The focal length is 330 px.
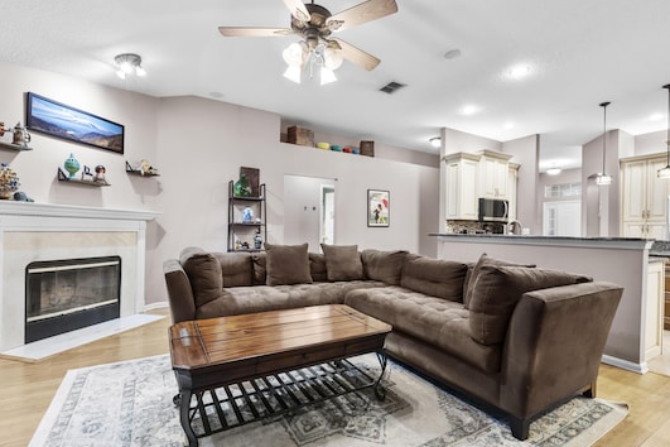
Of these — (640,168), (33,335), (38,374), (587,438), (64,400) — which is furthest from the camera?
(640,168)

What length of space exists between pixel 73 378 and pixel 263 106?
3.78m

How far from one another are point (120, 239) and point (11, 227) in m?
1.03

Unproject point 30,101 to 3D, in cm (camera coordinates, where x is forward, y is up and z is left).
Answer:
(332, 118, 296)

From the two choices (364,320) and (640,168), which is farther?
(640,168)

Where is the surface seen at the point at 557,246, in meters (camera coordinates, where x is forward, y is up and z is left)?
(3.21, -0.24, -2.21)

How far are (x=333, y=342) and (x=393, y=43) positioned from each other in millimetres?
2698

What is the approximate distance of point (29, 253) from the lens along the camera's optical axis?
10.6ft

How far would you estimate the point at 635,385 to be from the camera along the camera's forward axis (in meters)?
2.32

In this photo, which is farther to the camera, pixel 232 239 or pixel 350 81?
pixel 232 239

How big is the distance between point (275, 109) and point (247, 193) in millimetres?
1325

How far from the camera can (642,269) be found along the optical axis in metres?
2.56

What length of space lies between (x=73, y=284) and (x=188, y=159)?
6.40ft

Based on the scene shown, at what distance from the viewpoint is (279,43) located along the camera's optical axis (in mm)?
3139

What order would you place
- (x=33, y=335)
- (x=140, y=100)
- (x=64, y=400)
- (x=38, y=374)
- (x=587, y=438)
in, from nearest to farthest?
(x=587, y=438) → (x=64, y=400) → (x=38, y=374) → (x=33, y=335) → (x=140, y=100)

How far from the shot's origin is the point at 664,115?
480 cm

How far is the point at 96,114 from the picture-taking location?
3.91 metres

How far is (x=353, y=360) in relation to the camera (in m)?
2.75

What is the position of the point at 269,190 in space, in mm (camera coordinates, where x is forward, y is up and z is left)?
(5008, 499, 986)

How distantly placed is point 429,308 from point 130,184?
3.87 m

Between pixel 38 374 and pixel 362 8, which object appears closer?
pixel 362 8

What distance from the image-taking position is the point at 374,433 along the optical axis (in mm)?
1745

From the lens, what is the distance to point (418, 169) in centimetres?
663
